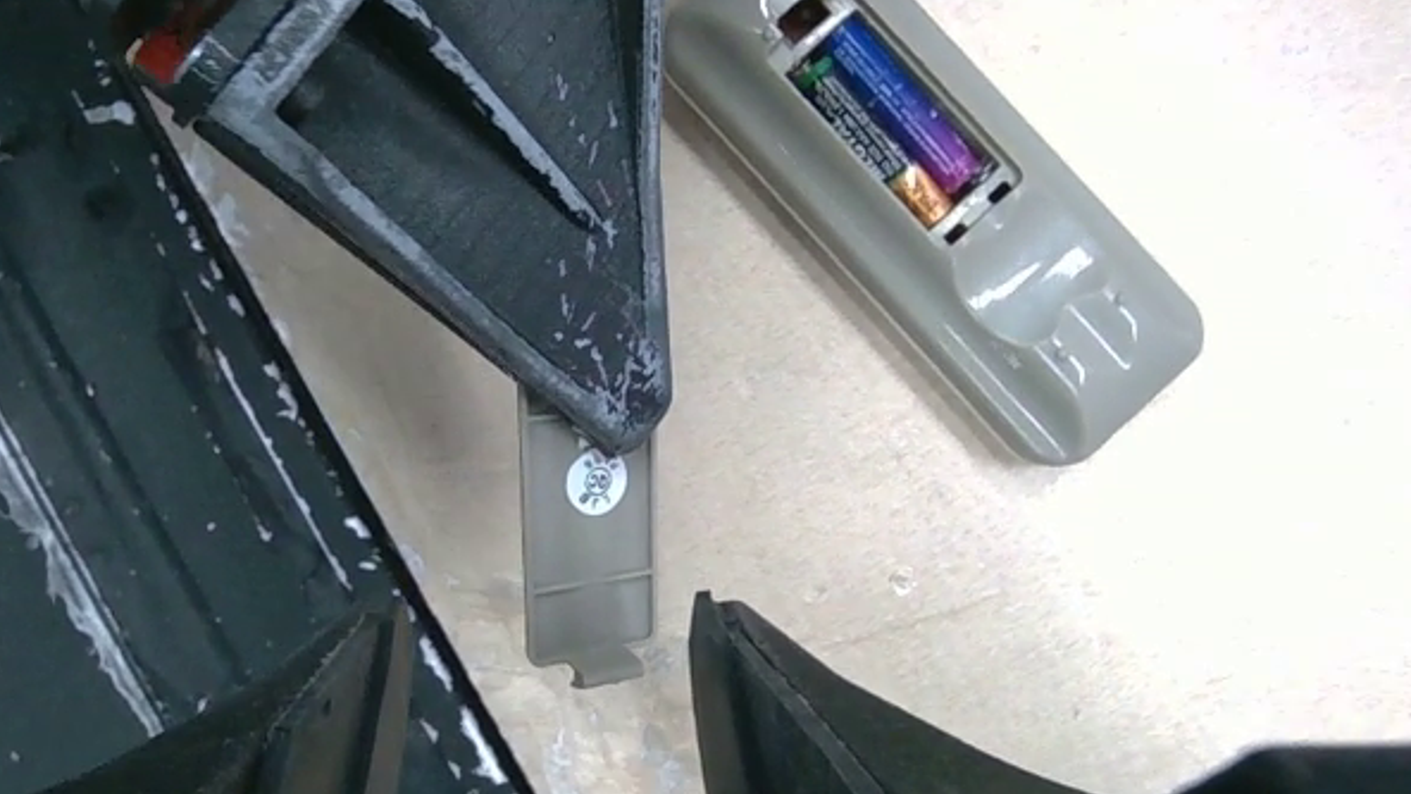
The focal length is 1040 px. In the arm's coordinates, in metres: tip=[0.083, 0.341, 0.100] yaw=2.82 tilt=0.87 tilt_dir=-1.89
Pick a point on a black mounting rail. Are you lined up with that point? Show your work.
Black mounting rail: pixel (13, 456)
Spot straight below the gripper: (554, 588)
Gap right in the image ≈ -0.122 m
Gap up in the image ≈ 0.024 m
Image right, in the arm's axes = (cos(yaw), sin(yaw)) = (cos(2.82), sin(2.82)) = (-0.949, 0.316)
Image up, in the arm's axes = (-sin(yaw), cos(yaw)) = (-0.316, -0.949)
Move = gap right × image right + gap up × image up = -0.122 × (-0.949, 0.316) + 0.024 × (-0.316, -0.949) = (0.108, -0.061) m
New position = tip + move = (0.083, 0.341) + (0.108, -0.061) = (0.191, 0.280) m
Length of the move = √(0.108² + (-0.061)²) = 0.124 m
Lined up (within 0.02 m)? 0.124 ≥ 0.02, so no
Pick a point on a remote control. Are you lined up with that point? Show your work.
Remote control: pixel (1061, 325)
Spot straight below the gripper: (554, 588)
Gap right in the image ≈ 0.106 m
Gap up in the image ≈ 0.050 m
Image right, in the arm's axes = (cos(yaw), sin(yaw)) = (cos(2.82), sin(2.82)) = (-0.949, 0.316)
Image up, in the arm's axes = (-sin(yaw), cos(yaw)) = (-0.316, -0.949)
Move = gap right × image right + gap up × image up = 0.106 × (-0.949, 0.316) + 0.050 × (-0.316, -0.949) = (-0.116, -0.014) m
New position = tip + move = (0.083, 0.341) + (-0.116, -0.014) = (-0.033, 0.327) m
Length of the move = √((-0.116)² + (-0.014)²) = 0.117 m
Lined up (within 0.02 m)? 0.117 ≥ 0.02, so no
